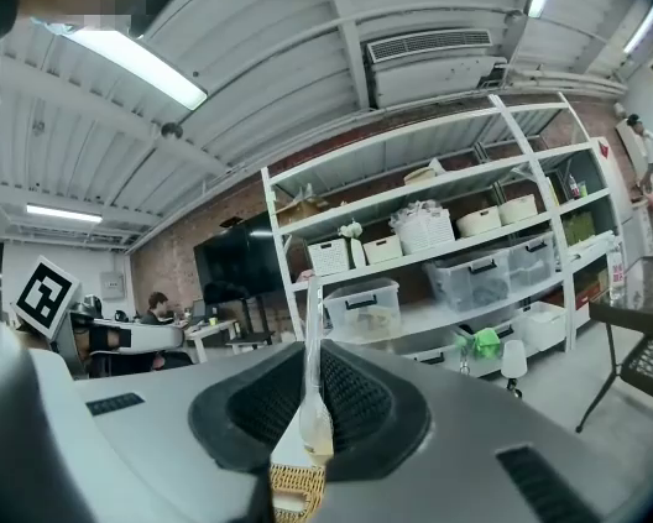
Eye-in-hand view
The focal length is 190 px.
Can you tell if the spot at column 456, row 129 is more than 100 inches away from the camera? no
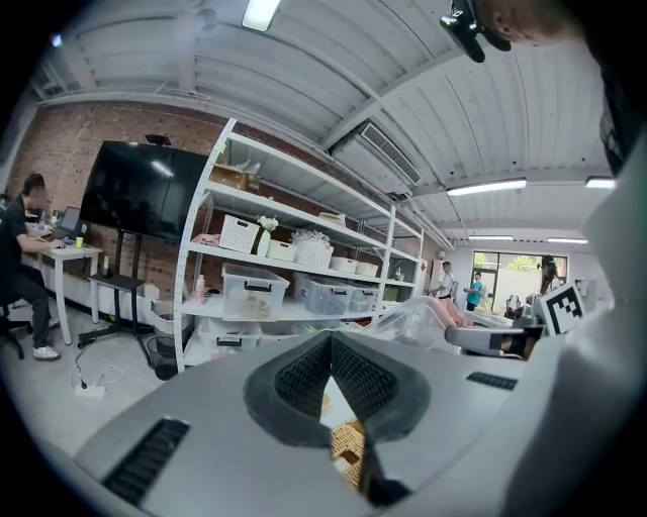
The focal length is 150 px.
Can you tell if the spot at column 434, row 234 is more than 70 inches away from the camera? yes
